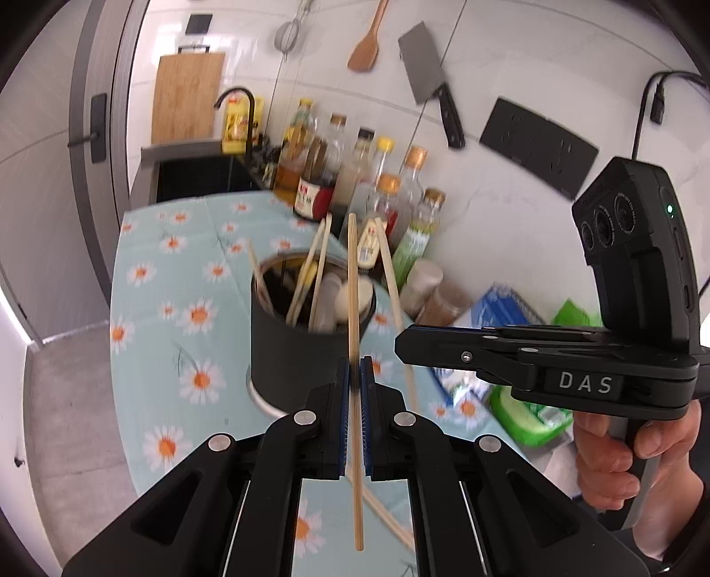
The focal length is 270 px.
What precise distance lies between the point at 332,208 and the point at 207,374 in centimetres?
42.7

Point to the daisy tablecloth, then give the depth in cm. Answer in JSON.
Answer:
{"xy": [178, 311], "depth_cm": 34.4}

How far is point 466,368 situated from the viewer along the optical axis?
0.389 ft

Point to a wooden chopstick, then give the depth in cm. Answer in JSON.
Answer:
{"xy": [353, 289], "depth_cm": 13.3}

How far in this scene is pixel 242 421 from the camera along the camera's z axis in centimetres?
27.0

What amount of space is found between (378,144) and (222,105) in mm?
790

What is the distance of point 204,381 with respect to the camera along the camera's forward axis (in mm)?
288

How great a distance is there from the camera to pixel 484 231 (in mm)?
393

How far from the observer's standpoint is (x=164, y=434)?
221 millimetres

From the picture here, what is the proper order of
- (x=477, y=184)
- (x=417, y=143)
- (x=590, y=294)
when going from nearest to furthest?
(x=590, y=294), (x=477, y=184), (x=417, y=143)

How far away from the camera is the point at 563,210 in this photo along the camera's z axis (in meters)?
0.280

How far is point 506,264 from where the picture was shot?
374mm

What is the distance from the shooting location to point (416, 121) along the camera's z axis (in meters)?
0.429

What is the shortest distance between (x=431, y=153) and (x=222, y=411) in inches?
19.94

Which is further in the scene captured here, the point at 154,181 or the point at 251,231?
the point at 154,181

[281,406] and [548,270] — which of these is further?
[548,270]

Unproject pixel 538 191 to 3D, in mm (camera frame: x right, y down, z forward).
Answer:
(255, -148, 302)

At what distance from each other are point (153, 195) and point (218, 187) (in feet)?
1.421

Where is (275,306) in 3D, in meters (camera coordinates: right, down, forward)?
(-0.080, 0.009, 0.261)

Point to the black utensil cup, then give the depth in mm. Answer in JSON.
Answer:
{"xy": [293, 355], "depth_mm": 208}
